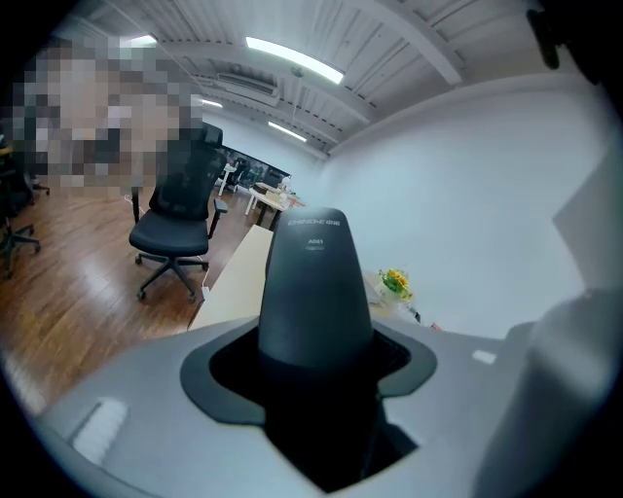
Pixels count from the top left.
Input: How far from the camera would you say pixel (234, 305) is? Tell me briefly.
Output: 12.4 inches, roughly.
Input: Quick sanity check: pixel (329, 155) more than 310 inches out from the camera?
Output: nope
Input: Which of these two is further from the camera: pixel (202, 173), pixel (336, 196)? Tell me briefly.
Output: pixel (336, 196)
Input: I'm trying to figure out if pixel (284, 138) or pixel (273, 330) is closer to the camera. Which? Tell me briefly.
Output: pixel (273, 330)
Input: From the camera, how far is pixel (214, 290)? Tell me briefly.
Output: About 12.7 inches.
Input: Give an estimate of the distance between pixel (329, 155) and pixel (214, 290). Tell me briefly.
Output: ~210.4 inches
